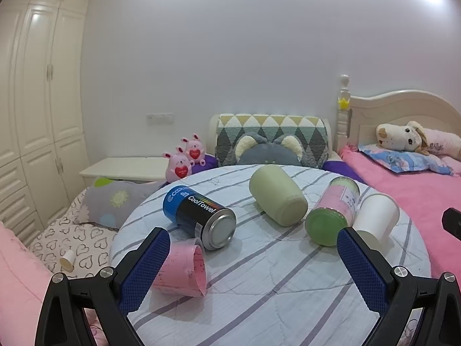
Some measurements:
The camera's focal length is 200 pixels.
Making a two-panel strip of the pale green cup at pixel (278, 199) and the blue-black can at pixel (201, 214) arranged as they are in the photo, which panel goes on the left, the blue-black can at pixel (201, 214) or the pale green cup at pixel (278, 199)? the blue-black can
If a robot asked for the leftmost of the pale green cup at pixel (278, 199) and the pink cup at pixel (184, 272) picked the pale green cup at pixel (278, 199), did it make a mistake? yes
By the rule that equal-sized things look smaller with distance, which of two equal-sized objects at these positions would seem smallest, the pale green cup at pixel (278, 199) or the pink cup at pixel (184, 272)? the pale green cup
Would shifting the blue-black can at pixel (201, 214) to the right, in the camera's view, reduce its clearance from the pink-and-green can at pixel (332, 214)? yes
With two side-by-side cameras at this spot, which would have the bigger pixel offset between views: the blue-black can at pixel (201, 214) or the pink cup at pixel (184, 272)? the pink cup
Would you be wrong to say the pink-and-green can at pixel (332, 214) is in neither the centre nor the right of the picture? yes
